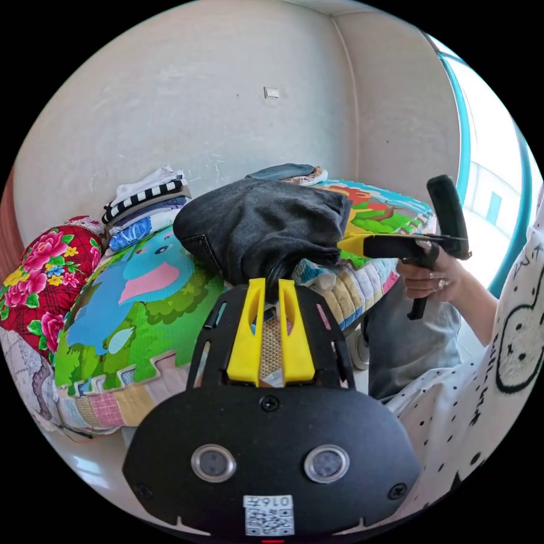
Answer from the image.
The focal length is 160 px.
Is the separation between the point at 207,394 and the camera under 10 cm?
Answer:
yes
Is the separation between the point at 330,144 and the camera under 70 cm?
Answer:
no
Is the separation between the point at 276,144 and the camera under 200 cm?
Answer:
yes
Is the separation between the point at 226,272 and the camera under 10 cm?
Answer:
no
